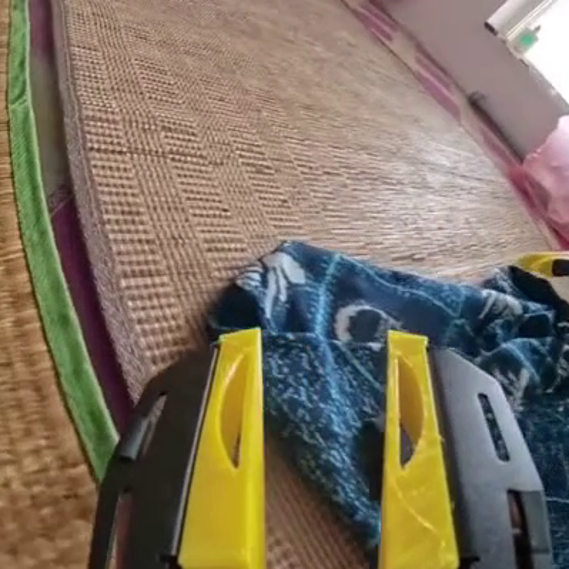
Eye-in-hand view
From where this photo was taken, how far away is the spot near (481,347), in metres? ~0.344 metres.
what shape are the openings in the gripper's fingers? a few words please like a half oval
I'd like the distance from the camera to the woven straw mat near (253,62). I need it in metres. ~0.477 metres.
Which is more close to camera, the spot at (33,99) or the spot at (441,390)? The spot at (441,390).
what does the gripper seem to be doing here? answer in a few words handling a piece of fabric
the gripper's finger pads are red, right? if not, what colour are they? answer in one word yellow
